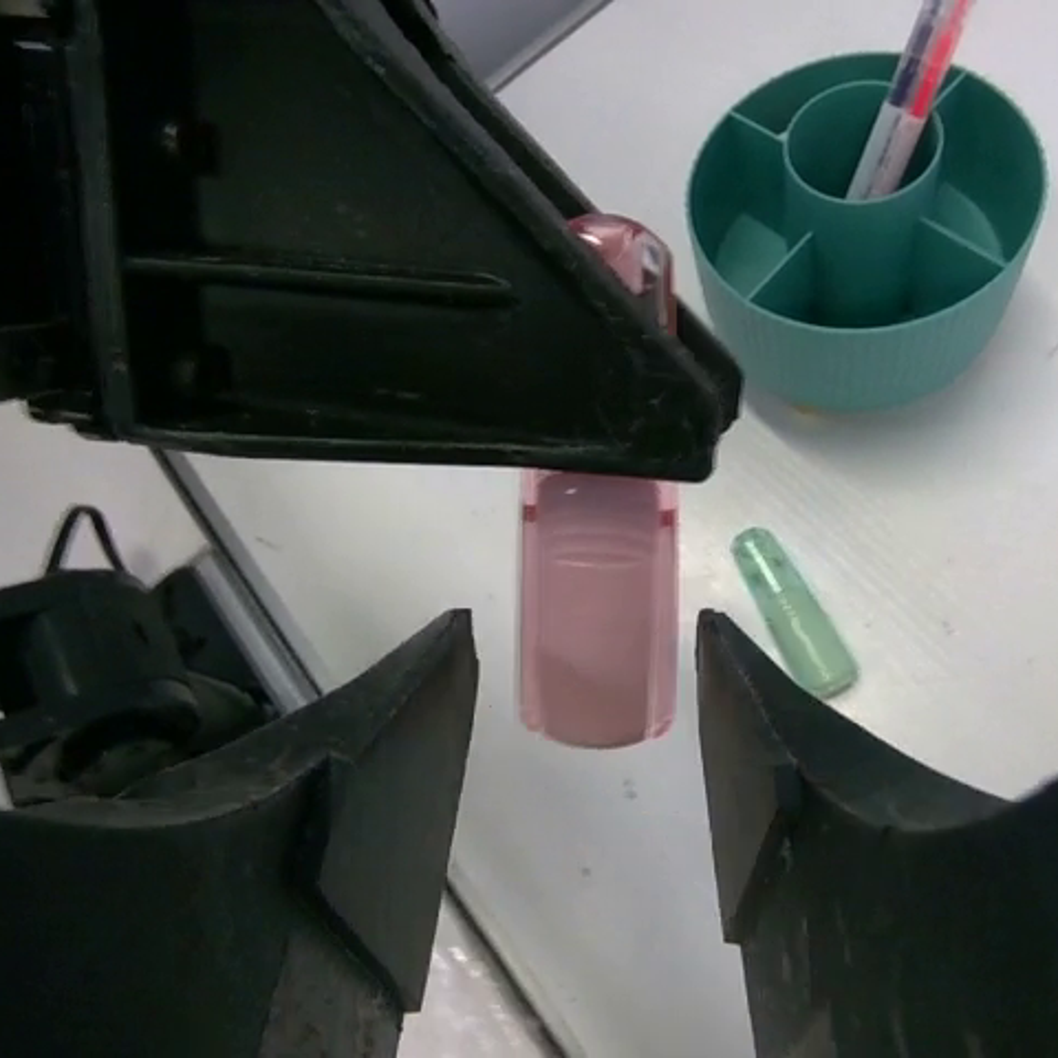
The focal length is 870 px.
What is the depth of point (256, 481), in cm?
49.6
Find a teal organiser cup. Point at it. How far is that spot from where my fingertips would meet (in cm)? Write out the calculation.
Where the fingertips would meet: pixel (582, 634), depth: about 14.9 cm
Teal organiser cup: pixel (849, 307), depth: about 39.9 cm
Forward = object depth - fingertip depth = 39.9 - 14.9 = 25.0 cm
Right of the fingertips: about 11.4 cm
Down from the fingertips: about -11.9 cm
Total distance = sqrt(forward^2 + right^2 + down^2) = sqrt(25.0^2 + 11.4^2 + (-11.9)^2) = 29.9 cm
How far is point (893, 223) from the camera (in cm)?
34.7
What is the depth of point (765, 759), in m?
0.085
